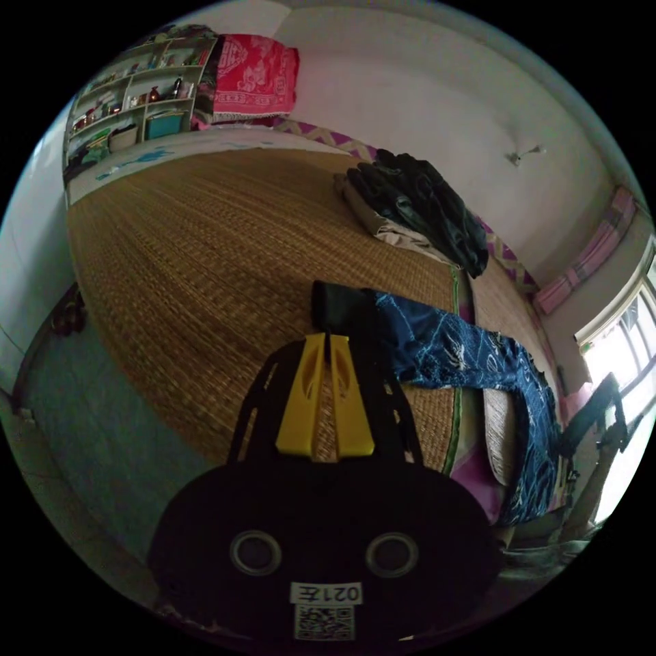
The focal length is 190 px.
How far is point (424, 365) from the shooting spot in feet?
1.107

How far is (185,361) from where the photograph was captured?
0.205 m

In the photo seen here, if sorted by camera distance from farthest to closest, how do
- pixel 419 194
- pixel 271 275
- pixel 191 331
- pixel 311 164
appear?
pixel 311 164 > pixel 419 194 > pixel 271 275 > pixel 191 331

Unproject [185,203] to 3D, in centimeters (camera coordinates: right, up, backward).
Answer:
(-38.3, 34.7, -35.3)

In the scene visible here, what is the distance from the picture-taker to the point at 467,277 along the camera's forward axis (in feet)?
2.416

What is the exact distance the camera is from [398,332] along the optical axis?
354 mm

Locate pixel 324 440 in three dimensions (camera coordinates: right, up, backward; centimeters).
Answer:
(-0.7, -12.8, -21.5)

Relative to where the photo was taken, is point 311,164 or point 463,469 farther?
point 311,164

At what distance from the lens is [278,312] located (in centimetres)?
29.5

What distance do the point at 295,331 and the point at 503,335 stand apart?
891 millimetres

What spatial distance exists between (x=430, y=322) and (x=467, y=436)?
279mm

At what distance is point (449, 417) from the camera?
0.311 metres

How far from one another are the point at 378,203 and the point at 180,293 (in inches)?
23.08

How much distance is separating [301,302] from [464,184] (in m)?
2.437

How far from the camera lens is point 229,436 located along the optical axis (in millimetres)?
187

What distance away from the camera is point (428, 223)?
53.2 centimetres

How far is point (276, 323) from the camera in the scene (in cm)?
28.5

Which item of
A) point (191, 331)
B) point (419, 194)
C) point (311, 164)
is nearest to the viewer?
point (191, 331)

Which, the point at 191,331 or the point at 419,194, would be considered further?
the point at 419,194

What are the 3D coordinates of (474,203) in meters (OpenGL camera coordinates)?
(1.615, 1.463, -1.505)

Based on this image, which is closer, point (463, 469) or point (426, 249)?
point (463, 469)

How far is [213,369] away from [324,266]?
0.950ft

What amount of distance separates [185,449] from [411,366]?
0.360m
